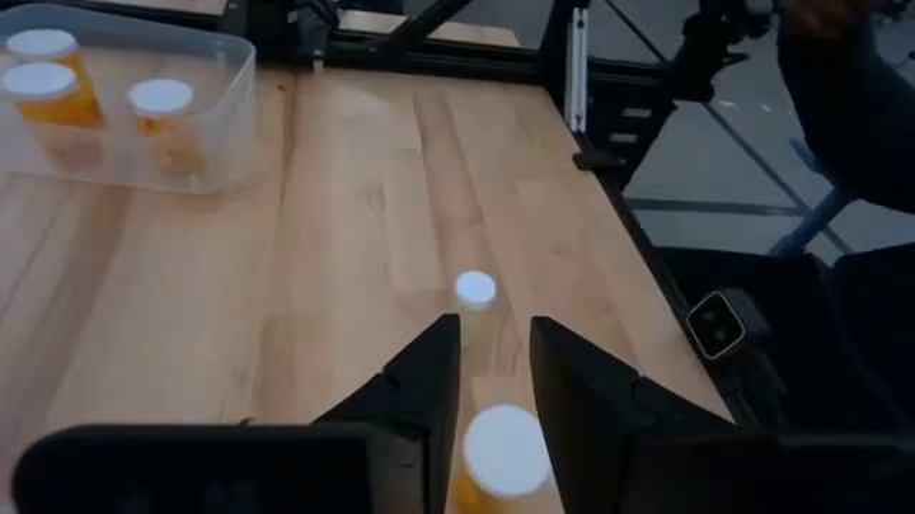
**Reading this photo left to right like a line of text, which comes first, the bottle at (x=160, y=97) or the large white cap at (x=506, y=457)? Format: JSON**
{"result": "the bottle"}

**In a mirror-image copy of this photo, is the large white cap at (x=506, y=457) to the left or right of the bottle at (x=160, y=97)? Format: JSON**
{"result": "left"}

**To stretch a string straight from the camera to one object, which needs the longer string, the large white cap at (x=506, y=457) or the bottle at (x=160, y=97)? Format: JSON**
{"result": "the bottle"}

**Which of the bottle at (x=160, y=97) or the large white cap at (x=506, y=457) sits with a smaller gap to the image's lower border? Format: JSON**
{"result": "the large white cap"}

